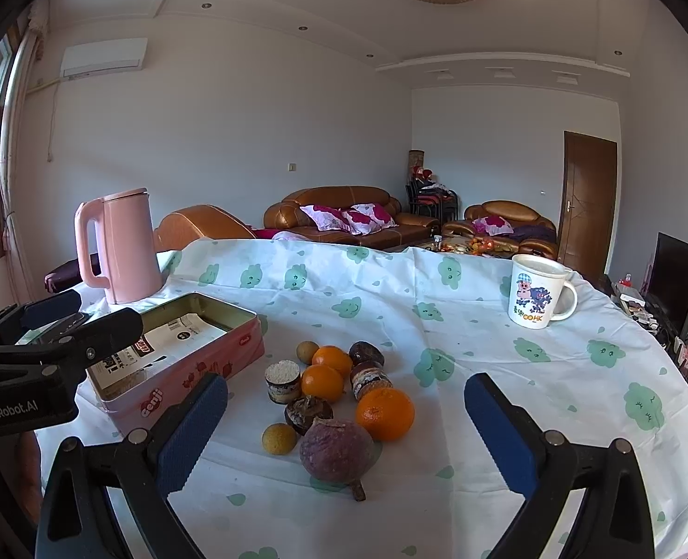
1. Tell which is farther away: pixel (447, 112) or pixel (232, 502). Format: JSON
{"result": "pixel (447, 112)"}
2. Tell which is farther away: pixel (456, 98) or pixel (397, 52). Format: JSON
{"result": "pixel (456, 98)"}
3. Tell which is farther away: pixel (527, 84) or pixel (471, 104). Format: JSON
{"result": "pixel (471, 104)"}
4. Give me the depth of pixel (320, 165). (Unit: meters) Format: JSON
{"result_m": 3.29}
